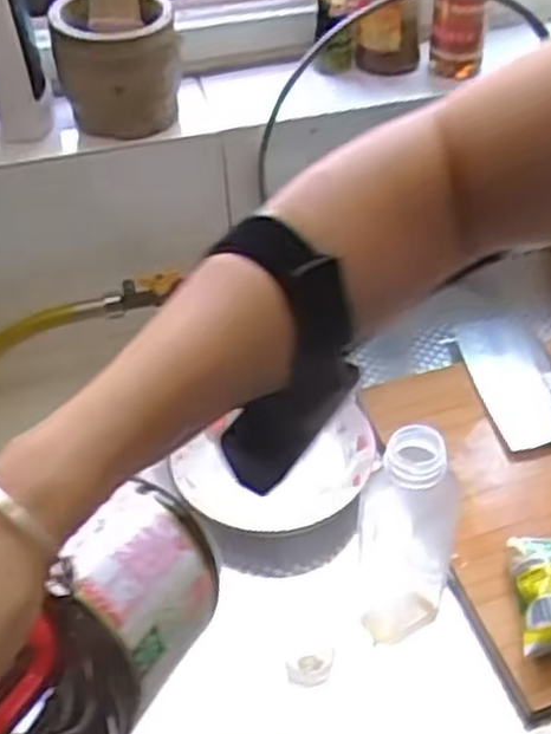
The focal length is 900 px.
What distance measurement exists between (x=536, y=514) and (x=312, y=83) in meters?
0.429

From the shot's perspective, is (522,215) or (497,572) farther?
(497,572)

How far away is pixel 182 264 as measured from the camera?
0.905 meters

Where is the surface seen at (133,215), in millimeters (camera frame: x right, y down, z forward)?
(-130, -137, 867)

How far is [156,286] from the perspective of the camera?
878 millimetres

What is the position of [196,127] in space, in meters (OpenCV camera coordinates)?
(-0.076, -0.235, 0.939)

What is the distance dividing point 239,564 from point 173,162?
36.1 centimetres

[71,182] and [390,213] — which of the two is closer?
[390,213]

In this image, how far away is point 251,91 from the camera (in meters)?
0.925

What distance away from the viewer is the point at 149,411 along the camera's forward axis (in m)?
0.304

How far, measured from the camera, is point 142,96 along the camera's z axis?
0.780 m

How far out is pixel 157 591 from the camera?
38.4cm

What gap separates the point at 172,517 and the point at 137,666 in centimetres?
7.8

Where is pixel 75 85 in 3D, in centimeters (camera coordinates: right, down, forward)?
(-16.5, -23.0, 79.5)

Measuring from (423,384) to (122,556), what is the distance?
523 millimetres

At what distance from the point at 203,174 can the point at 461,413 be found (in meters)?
0.324

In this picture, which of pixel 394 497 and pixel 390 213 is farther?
pixel 394 497

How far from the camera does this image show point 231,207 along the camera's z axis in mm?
889

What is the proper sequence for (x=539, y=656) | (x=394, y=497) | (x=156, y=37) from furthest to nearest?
(x=156, y=37) → (x=539, y=656) → (x=394, y=497)

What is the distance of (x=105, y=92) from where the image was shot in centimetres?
77.5

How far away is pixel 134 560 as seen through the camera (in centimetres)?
38.4

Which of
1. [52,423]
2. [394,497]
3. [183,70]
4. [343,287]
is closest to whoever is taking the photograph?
[52,423]

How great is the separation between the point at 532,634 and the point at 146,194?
513 millimetres
